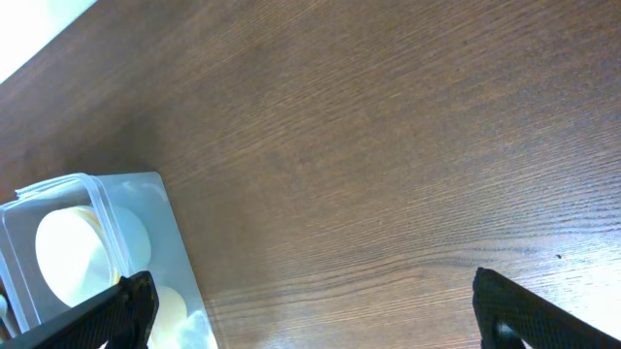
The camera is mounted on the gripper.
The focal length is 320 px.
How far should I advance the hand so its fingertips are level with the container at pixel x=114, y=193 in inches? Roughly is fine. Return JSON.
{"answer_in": 8}

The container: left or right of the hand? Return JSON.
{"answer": "left"}

